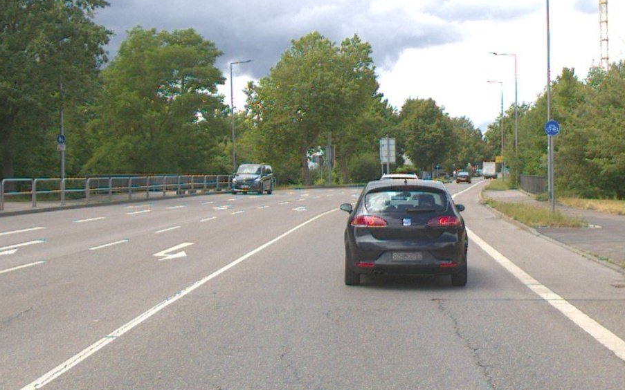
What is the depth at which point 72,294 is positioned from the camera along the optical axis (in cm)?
1466

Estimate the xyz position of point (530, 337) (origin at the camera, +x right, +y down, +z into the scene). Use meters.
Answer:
(2.09, 1.30, 10.63)

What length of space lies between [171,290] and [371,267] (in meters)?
2.70

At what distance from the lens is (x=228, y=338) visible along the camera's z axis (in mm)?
10625

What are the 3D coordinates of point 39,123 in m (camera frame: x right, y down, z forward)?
(-11.76, -2.97, 49.19)

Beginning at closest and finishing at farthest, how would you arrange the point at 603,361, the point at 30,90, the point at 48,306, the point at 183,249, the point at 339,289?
the point at 603,361 < the point at 48,306 < the point at 339,289 < the point at 183,249 < the point at 30,90

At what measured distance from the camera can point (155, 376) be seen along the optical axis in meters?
8.64

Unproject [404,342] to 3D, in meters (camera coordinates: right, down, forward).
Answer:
(0.86, 1.31, 10.39)

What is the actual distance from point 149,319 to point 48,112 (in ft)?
127

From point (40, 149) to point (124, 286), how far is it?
40.7 meters

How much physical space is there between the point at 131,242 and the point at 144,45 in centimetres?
5557

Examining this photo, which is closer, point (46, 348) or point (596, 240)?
point (46, 348)

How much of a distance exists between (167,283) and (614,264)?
768 centimetres

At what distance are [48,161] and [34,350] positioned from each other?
51.9 m

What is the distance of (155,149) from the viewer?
253 feet

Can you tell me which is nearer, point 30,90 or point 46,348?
point 46,348

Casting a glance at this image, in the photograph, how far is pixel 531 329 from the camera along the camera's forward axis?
11.2 m

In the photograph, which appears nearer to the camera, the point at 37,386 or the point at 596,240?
the point at 37,386

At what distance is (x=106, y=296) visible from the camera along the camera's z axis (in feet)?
47.0

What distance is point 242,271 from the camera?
1800cm

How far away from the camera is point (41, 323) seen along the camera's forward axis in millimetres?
11771

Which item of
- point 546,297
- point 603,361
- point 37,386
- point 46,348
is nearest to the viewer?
point 37,386

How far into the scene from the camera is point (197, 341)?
10.4m
